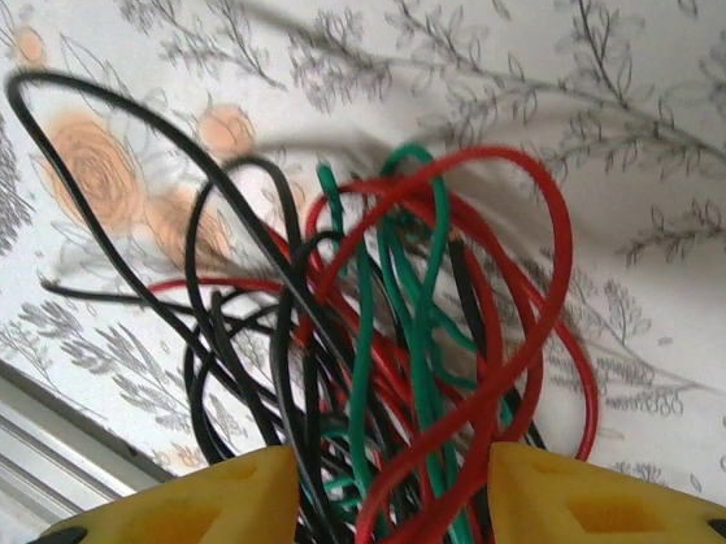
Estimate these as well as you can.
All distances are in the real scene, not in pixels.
Question: What is the Euclidean distance between the spot at pixel x=392, y=349 and the spot at pixel x=590, y=442?
Answer: approx 62 millimeters

Question: What's the spatial distance between the spot at pixel x=714, y=484 and the spot at pixel x=7, y=304?
Answer: I'd say 264 millimeters.

Question: Estimate the true distance between the spot at pixel x=173, y=179 and the spot at pixel x=182, y=408.
Answer: Best guess: 93 millimeters.

Question: In this picture, how far from the camera is the spot at pixel x=173, y=179?
Answer: Somewhere near 162 millimeters.

Question: Give the depth of the spot at pixel x=182, y=408 relative to the camera.
Answer: 202 millimeters.

Question: Can you tell me which is farther away, the spot at pixel x=590, y=442 or the spot at pixel x=7, y=304?
Answer: It's the spot at pixel x=7, y=304.

Question: What's the range from the camera to the spot at pixel x=392, y=349?
Answer: I'd estimate 144 millimeters.

